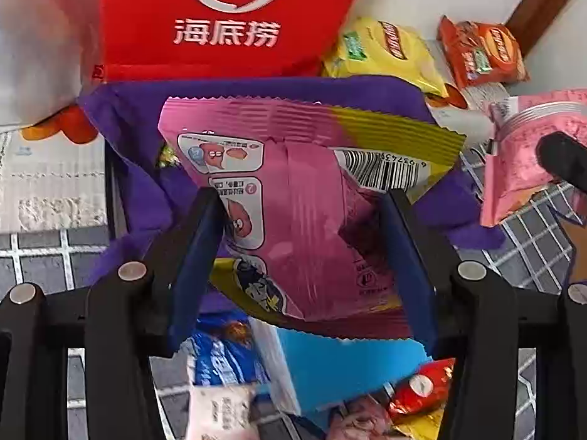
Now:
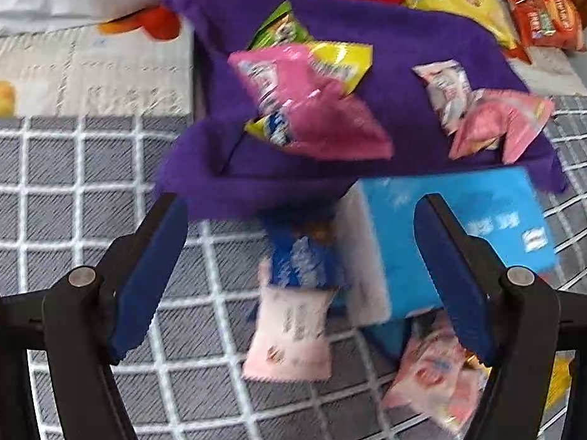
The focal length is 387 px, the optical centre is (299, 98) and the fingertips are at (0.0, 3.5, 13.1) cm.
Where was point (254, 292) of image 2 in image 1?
[185, 387]
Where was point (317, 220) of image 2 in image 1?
[235, 320]
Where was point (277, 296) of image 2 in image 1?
[203, 393]
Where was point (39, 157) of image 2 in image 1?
out of view
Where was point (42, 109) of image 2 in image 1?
out of view
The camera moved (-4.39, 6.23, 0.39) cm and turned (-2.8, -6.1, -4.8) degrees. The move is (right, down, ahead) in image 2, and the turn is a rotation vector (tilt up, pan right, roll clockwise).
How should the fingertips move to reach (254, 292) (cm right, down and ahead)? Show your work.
In image 1: (185, 387)
Lens distortion: too large to triangulate
Depth: about 21.7 cm
Right of the camera: about -2.8 cm
Down from the camera: about 12.0 cm
From the fingertips = (right, down, depth) - fingertips = (-2.8, 12.0, 21.7) - (0.0, 3.5, 13.1) = (-2.8, 8.5, 8.6) cm
Between the fingers? no
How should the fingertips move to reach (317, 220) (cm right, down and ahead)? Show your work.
In image 1: (235, 320)
Lens distortion: too large to triangulate
Depth: about 25.0 cm
Right of the camera: about 1.2 cm
Down from the camera: about 8.2 cm
From the fingertips = (right, down, depth) - fingertips = (1.2, 8.2, 25.0) - (0.0, 3.5, 13.1) = (1.2, 4.7, 11.9) cm
Between the fingers? no
